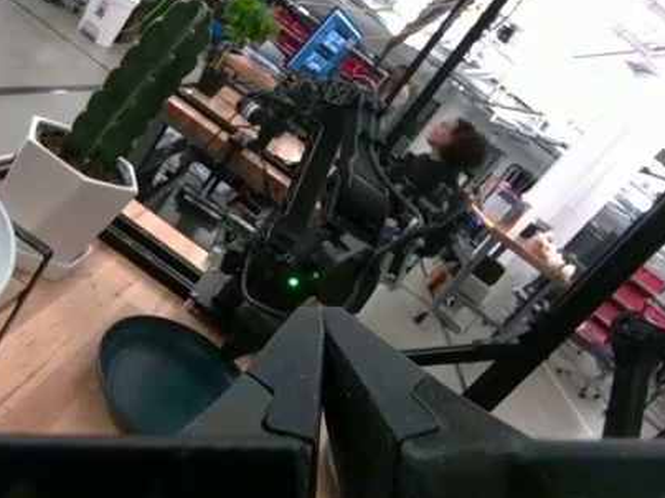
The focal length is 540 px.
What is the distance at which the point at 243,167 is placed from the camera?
5.924 ft

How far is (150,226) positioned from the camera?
86.3 cm

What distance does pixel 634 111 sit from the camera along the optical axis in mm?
5084

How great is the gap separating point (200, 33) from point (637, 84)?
547.9 cm

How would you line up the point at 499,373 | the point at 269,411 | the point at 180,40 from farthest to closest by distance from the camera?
the point at 499,373
the point at 180,40
the point at 269,411

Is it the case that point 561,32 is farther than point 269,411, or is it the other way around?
point 561,32

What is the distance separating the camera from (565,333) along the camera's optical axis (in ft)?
2.50

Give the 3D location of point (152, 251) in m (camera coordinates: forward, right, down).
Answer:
(0.798, -0.277, 0.004)

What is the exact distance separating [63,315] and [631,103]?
559.6 cm

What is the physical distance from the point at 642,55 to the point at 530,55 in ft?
3.07

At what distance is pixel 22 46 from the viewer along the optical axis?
3915mm

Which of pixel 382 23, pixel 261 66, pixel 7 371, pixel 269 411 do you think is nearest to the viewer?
pixel 269 411

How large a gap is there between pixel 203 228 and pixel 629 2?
172.09 inches

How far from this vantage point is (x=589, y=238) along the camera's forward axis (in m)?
5.23

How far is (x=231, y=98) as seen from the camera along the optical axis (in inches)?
93.49

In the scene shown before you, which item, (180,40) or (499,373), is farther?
(499,373)

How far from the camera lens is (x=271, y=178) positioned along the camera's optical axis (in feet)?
5.87

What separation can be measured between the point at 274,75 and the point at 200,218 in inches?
35.31

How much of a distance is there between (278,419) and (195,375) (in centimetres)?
61.9

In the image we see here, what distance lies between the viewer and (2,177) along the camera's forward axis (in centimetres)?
68.5

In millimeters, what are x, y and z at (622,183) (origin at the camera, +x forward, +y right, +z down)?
(5148, 2635, -599)

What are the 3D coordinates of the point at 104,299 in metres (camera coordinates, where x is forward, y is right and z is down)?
(0.650, -0.288, 0.064)

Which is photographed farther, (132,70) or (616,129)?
(616,129)
